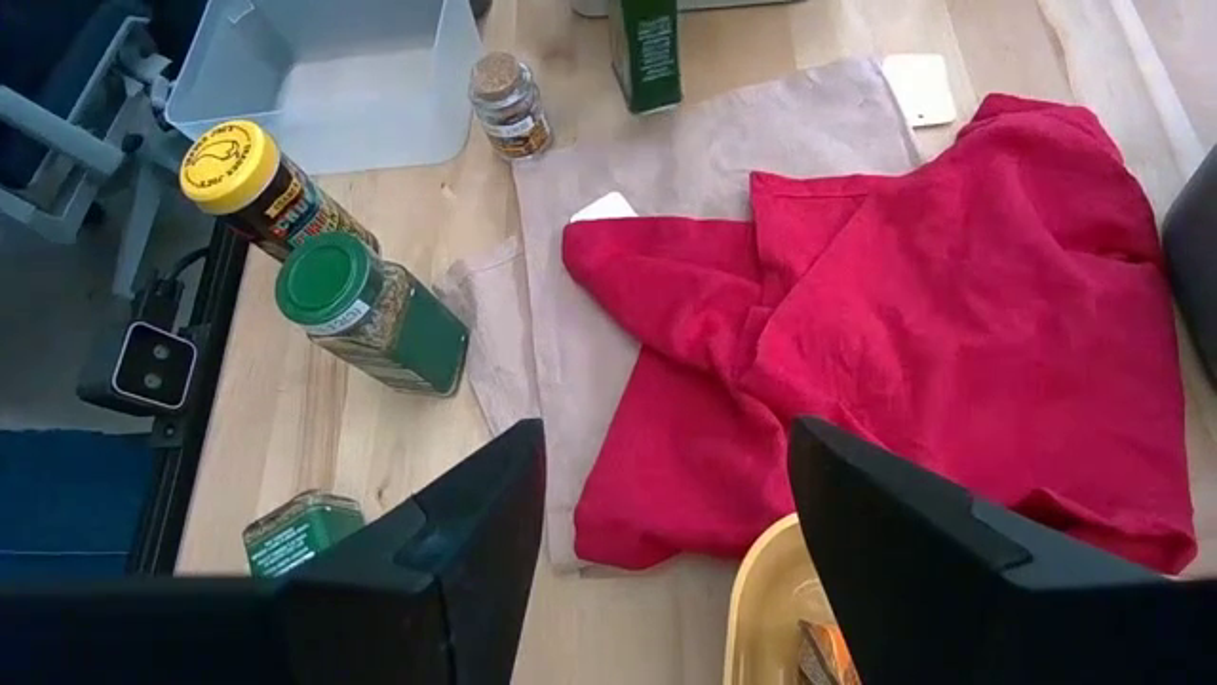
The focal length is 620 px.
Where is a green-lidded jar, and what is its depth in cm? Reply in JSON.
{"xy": [356, 301], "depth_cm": 25.9}
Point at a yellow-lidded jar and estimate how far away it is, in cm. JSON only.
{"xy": [242, 181], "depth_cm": 29.5}
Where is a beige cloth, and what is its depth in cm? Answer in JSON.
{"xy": [809, 124], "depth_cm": 36.4}
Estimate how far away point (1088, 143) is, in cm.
30.1
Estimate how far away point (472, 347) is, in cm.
35.6
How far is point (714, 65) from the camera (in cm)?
40.2
